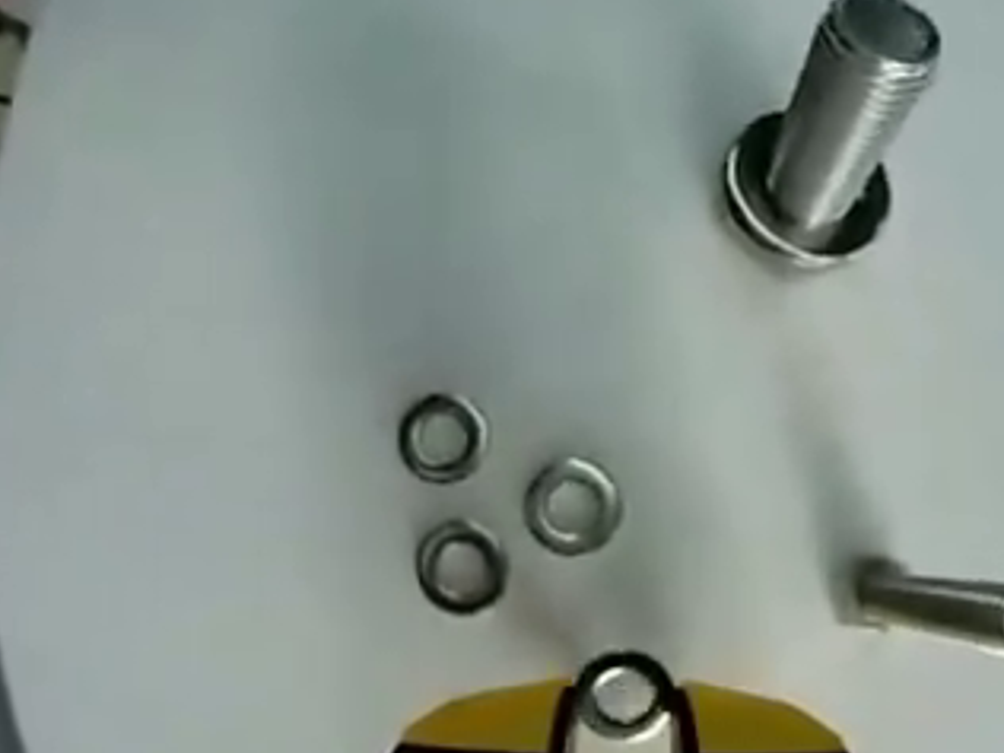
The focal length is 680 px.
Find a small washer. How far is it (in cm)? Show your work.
Location: (567, 532)
Opposite edges: (525, 506), (621, 506)
Size in the image = 621 − 525 = 96 px
True size ≈ 1.9 cm
Depth = focal length × true size / size in the image = 680 × 1.9 / 96 = 13.5 cm
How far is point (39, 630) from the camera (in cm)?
13.3
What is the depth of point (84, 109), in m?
0.17
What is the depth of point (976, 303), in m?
0.14
